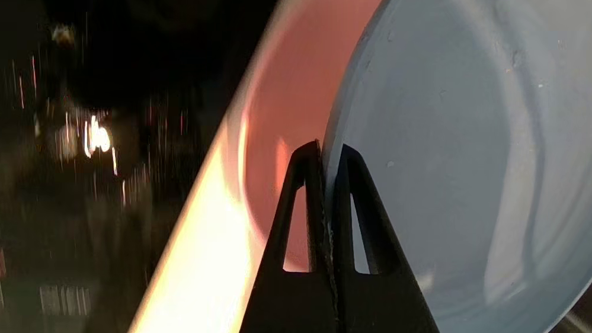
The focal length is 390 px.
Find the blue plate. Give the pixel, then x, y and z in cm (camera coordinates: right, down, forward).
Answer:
(484, 162), at (8.0, -0.2, 16.6)

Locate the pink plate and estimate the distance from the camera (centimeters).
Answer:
[288, 91], 16.4 centimeters

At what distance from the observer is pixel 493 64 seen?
15.1cm

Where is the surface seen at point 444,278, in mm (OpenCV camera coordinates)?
(67, 50, 173)

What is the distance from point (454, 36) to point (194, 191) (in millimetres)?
125

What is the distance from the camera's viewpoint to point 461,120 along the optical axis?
0.15 m

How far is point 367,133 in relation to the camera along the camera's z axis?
13.8 cm

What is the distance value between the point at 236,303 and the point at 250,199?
6.3 cm

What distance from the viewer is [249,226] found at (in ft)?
0.61

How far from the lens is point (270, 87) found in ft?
0.53

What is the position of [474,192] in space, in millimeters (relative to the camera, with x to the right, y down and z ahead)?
(77, 12, 169)

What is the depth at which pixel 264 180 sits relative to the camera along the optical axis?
0.18 m

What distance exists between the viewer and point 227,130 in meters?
0.18

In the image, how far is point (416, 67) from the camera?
13.8cm

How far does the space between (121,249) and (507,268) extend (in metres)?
0.19
